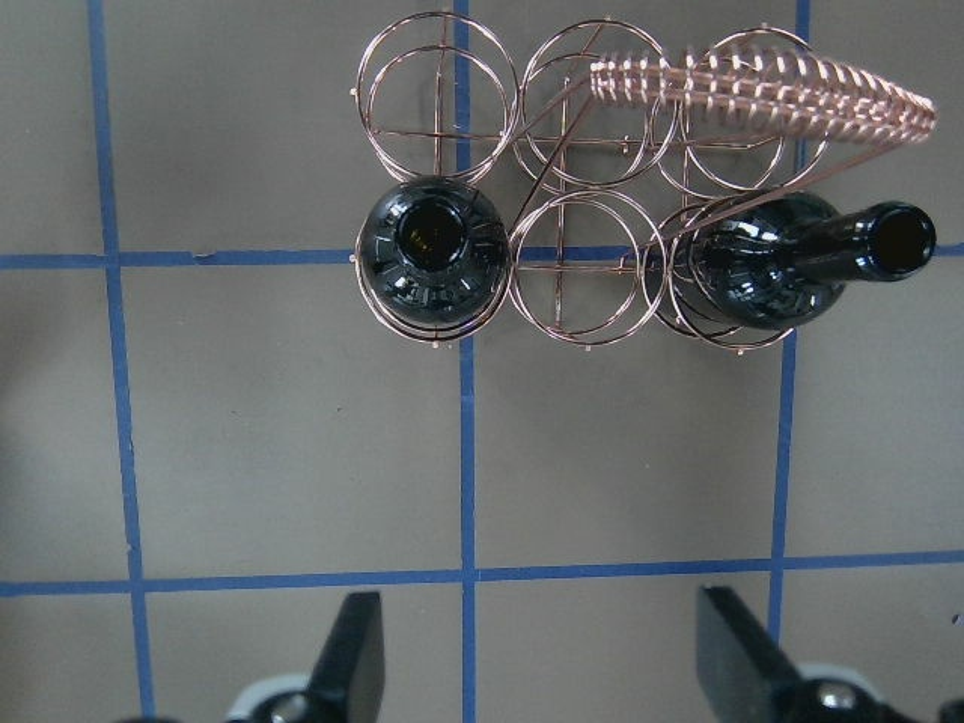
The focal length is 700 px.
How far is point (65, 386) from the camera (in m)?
0.491
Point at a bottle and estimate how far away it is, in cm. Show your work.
Location: (774, 264)
Edge pixels: (780, 198), (826, 308)
Apparent size = √((826 - 780)² + (308 - 198)²) = 119 px
Real size ≈ 5.7 cm
Depth = focal length · real size / apparent size = 700 · 5.7 / 119 = 33.5 cm
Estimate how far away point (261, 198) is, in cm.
48.1
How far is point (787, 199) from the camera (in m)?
0.341
